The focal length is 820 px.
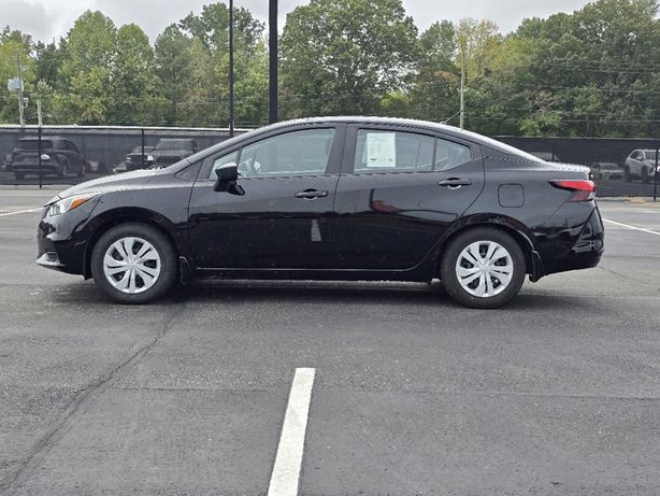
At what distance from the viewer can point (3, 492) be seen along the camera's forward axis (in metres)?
3.25

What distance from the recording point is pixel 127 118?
73.1m

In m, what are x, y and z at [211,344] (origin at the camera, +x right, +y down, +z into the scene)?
(-0.81, 0.66, 5.59)

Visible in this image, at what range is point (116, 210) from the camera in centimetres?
677

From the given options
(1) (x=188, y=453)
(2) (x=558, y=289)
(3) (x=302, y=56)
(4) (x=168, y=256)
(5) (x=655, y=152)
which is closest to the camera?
(1) (x=188, y=453)

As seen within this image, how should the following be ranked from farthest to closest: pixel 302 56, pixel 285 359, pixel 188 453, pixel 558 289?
1. pixel 302 56
2. pixel 558 289
3. pixel 285 359
4. pixel 188 453

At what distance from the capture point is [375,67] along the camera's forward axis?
70.6 metres

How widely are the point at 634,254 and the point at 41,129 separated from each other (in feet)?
63.2

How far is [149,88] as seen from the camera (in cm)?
7365

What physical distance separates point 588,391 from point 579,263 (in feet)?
7.91

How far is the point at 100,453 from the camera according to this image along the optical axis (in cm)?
367

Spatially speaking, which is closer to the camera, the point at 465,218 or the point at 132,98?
the point at 465,218

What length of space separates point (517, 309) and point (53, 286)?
4281 millimetres

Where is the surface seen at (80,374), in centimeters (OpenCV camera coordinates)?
(-148, 75, 484)

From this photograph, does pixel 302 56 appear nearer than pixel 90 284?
No

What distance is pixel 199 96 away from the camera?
7516cm

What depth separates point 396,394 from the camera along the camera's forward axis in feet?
14.9

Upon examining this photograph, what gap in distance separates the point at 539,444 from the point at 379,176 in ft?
11.4

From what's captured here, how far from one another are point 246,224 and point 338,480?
3674mm

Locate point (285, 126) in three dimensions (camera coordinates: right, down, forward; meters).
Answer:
(-0.38, -1.03, 6.97)

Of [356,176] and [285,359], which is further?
[356,176]

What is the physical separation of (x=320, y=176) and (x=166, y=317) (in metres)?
1.73

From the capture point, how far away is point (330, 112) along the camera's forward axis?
69726 millimetres
